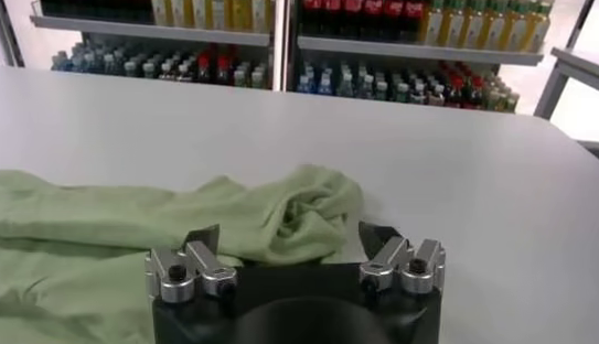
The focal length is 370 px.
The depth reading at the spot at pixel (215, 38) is 131.6 cm.
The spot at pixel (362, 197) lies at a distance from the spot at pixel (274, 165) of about 11.0 cm.
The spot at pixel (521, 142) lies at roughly 51.2 cm from the camera.
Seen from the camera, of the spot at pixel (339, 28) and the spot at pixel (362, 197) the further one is the spot at pixel (339, 28).
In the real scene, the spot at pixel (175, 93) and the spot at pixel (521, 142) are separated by 51.4 cm, point to point.
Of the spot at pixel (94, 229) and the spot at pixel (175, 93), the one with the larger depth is the spot at pixel (175, 93).
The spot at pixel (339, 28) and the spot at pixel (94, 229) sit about 122.3 cm from each other.
